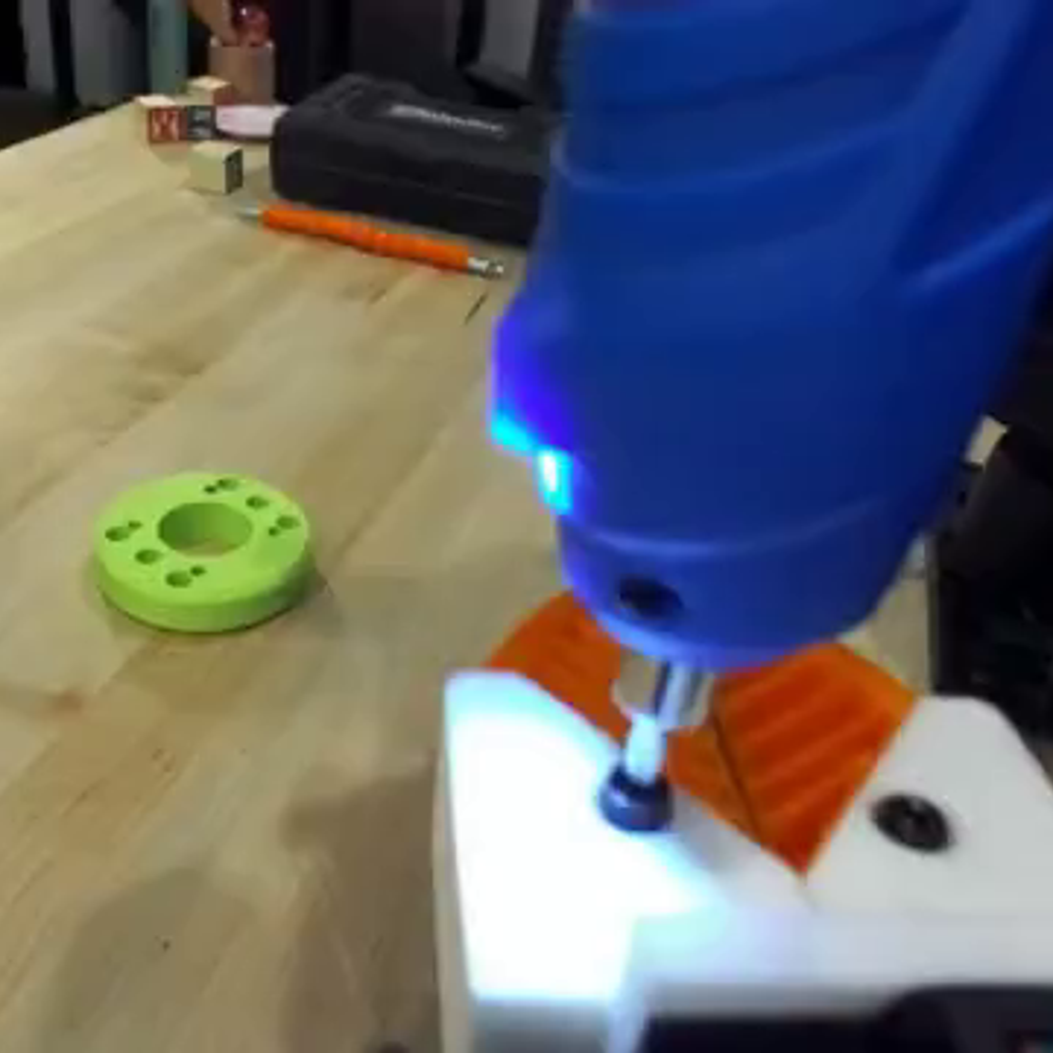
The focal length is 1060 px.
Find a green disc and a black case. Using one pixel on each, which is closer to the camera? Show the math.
Green disc: pixel (206, 536), depth ≈ 45.0 cm
Black case: pixel (387, 150), depth ≈ 76.8 cm
Compare the depths: 45.0 < 76.8
Closer to the camera: green disc
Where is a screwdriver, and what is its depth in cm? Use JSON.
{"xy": [405, 247], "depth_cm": 73.4}
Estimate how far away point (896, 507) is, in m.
0.118
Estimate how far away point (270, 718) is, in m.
0.379
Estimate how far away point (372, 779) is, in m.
0.361
